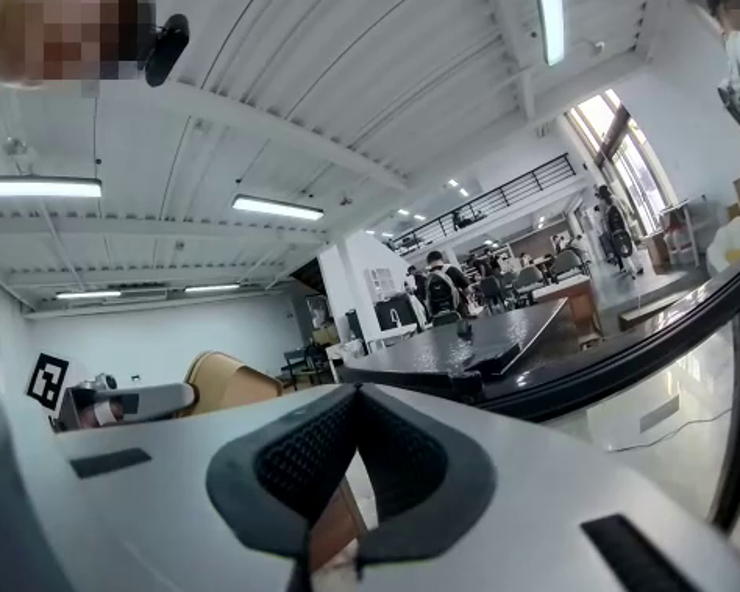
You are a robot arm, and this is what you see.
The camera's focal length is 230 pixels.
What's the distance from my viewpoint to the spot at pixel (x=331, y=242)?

4.17 meters

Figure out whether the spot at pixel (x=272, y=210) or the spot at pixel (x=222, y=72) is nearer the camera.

The spot at pixel (x=222, y=72)

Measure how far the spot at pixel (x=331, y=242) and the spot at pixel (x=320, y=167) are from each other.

1.77 meters

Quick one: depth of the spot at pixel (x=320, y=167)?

2.49 meters

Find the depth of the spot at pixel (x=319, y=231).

4.23 meters

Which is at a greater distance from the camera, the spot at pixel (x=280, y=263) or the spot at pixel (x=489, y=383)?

The spot at pixel (x=280, y=263)

